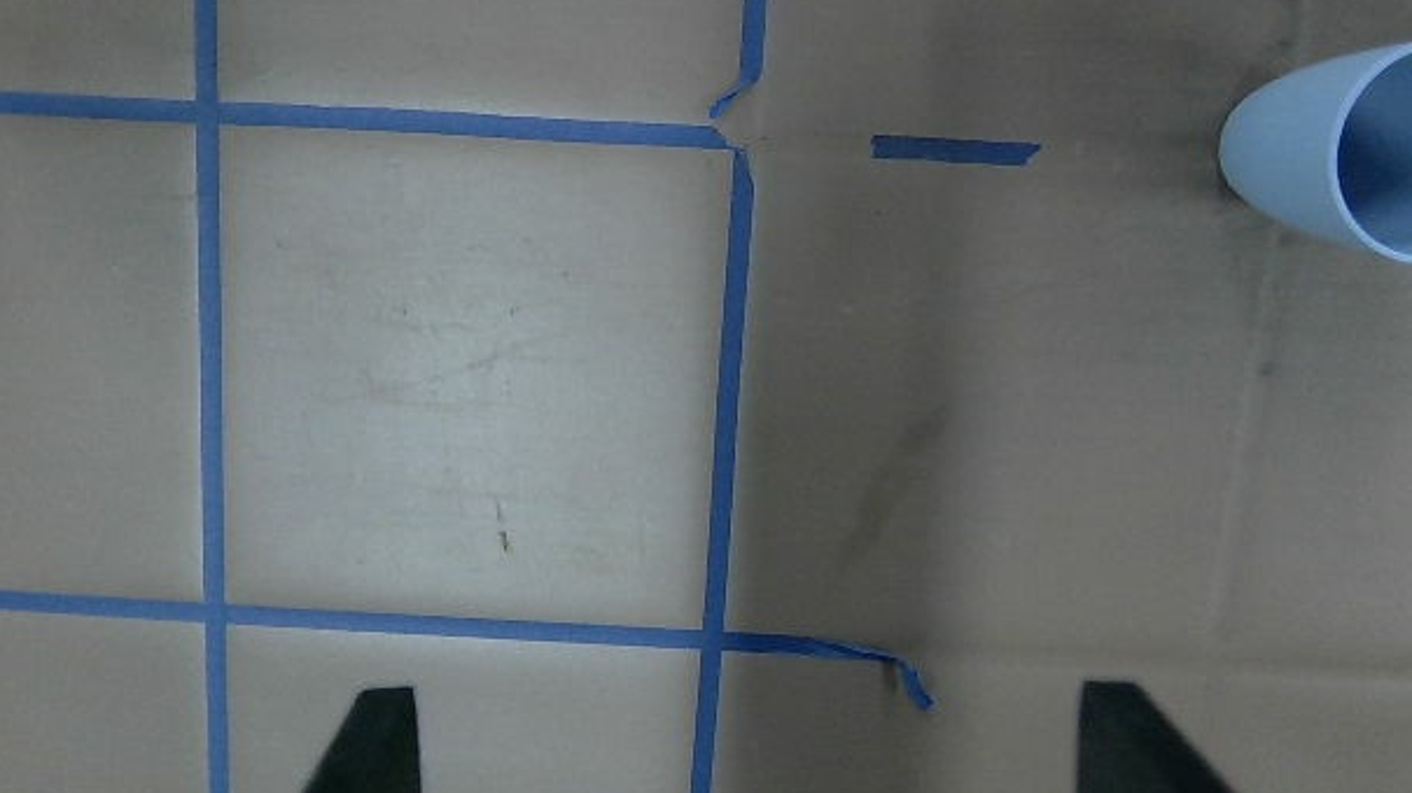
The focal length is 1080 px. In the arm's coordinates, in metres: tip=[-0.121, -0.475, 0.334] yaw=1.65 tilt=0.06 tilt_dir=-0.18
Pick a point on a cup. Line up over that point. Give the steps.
Cup: at (1329, 176)
Spot straight below the gripper: (710, 309)
Error right in the picture ≈ 0.214 m
Error up in the picture ≈ 0.064 m
Picture right, in the arm's axes = (cos(yaw), sin(yaw)) = (cos(1.65), sin(1.65)) = (-0.079, 0.997)
Picture up, in the arm's axes = (-sin(yaw), cos(yaw)) = (-0.997, -0.079)
Move = error right × picture right + error up × picture up = 0.214 × (-0.079, 0.997) + 0.064 × (-0.997, -0.079) = (-0.081, 0.208) m
Target = tip + move = (-0.121, -0.475) + (-0.081, 0.208) = (-0.202, -0.267) m
Length of the move = √((-0.081)² + 0.208²) = 0.223 m
Lined up before the move (within 0.02 m)? 0.223 ≥ 0.02, so no
